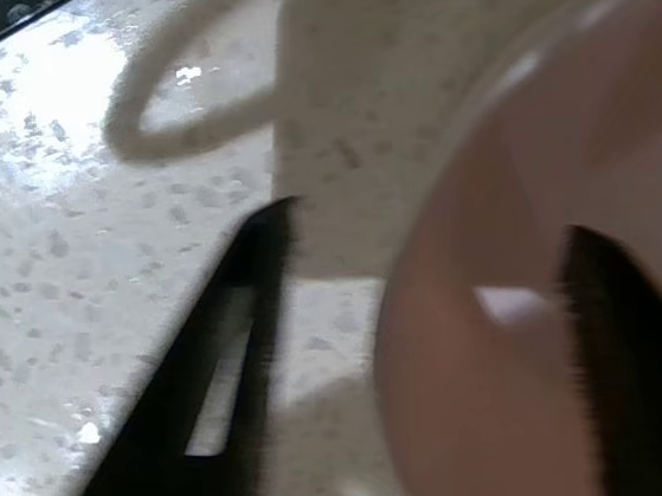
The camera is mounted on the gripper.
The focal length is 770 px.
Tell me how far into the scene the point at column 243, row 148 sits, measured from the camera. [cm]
15.4 cm.
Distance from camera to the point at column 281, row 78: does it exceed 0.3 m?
No.
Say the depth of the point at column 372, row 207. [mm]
162 mm.
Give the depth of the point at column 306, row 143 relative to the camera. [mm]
156 mm.
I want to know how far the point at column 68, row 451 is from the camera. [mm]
186 mm.
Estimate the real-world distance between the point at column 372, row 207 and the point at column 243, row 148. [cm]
3.0 cm.
